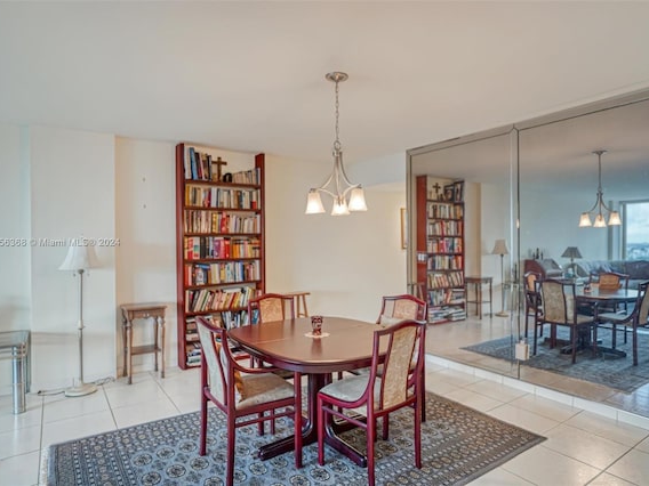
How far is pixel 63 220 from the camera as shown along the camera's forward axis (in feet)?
13.3

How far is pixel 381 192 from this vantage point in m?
6.32

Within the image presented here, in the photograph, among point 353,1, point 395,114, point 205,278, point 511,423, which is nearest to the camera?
point 353,1

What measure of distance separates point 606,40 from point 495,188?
1.99m

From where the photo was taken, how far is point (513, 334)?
395cm

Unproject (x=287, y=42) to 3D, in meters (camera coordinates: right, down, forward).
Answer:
(-0.21, -1.14, 2.31)

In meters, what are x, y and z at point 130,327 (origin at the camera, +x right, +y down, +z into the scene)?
(-1.98, 0.87, 4.23)

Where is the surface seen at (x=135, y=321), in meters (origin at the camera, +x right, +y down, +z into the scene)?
(-2.03, 0.84, 4.44)

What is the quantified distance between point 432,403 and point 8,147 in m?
4.56

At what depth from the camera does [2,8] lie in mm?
2009

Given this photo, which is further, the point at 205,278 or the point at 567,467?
the point at 205,278

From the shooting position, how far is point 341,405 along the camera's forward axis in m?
2.40

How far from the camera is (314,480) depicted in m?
2.36

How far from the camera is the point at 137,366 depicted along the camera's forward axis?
4495 millimetres

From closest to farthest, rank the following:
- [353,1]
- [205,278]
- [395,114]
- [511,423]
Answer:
[353,1] → [511,423] → [395,114] → [205,278]

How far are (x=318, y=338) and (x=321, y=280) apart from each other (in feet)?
9.48

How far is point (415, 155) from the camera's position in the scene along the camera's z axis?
16.2 ft

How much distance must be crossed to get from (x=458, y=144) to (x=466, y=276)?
4.89 feet

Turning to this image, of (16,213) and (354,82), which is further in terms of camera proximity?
(16,213)

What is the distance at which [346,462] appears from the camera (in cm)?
255

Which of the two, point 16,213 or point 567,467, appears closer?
point 567,467

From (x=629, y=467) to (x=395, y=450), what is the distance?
4.67 ft

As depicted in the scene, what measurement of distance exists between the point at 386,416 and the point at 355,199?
154cm
